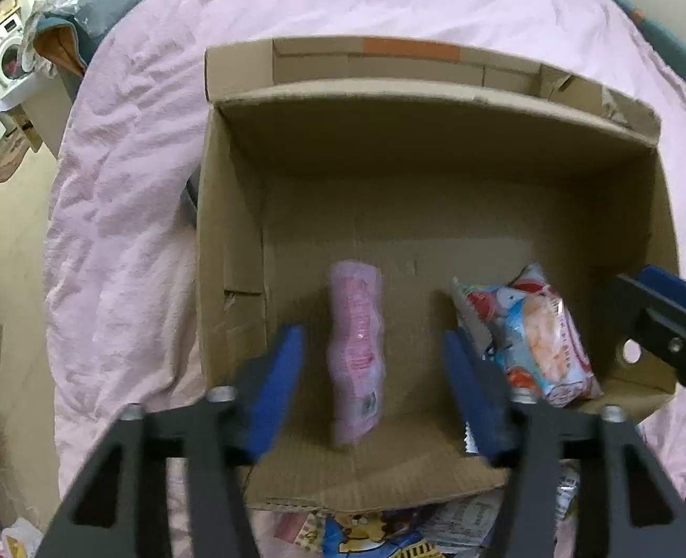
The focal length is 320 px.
Q: How much farther off is the spot at (236, 10) than the spot at (308, 445)?
A: 18.5 cm.
Q: Guess how far the spot at (472, 68) is from the lens.
A: Around 25.5 cm.
Q: How far back from the lens is the spot at (490, 415)?
A: About 7.1 cm from the camera.
Q: Order the spot at (262, 283) and the spot at (361, 454) by distance to the camera: which is closest?
A: It's the spot at (361, 454).
Q: Depth of the spot at (522, 292) from the viewer?
A: I'd say 18.4 cm.
